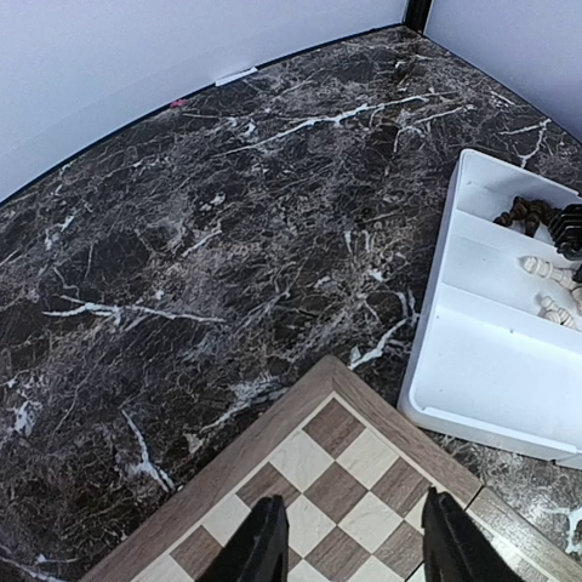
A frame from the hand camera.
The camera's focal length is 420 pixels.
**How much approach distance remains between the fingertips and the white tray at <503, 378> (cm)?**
19.7 cm

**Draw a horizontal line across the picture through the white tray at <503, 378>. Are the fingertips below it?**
yes

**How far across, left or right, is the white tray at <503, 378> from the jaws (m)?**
right 0.123 m

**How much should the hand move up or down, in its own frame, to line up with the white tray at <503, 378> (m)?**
down 0.103 m

